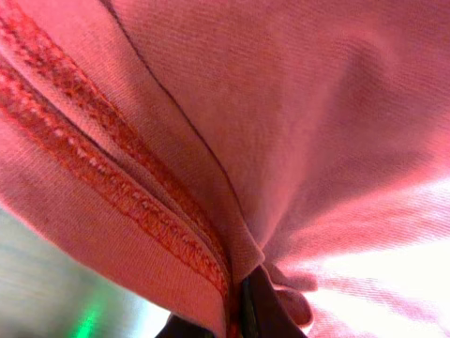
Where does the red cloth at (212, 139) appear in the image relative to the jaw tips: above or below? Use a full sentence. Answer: The red cloth at (212, 139) appears above the jaw tips in the image.
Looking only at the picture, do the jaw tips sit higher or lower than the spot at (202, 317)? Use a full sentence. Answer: The jaw tips are higher in the picture.
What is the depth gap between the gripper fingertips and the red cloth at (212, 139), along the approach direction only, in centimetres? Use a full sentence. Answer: Only counting the approach direction, the red cloth at (212, 139) is forward of the fingertip plane by 1 centimetre.
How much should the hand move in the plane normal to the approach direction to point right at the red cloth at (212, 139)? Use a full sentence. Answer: The alignment correction needed for the red cloth at (212, 139) in the tool frame is 0.4 centimetres to the left and 4.1 centimetres up.
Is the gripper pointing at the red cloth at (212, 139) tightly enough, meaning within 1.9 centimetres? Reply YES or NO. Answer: NO
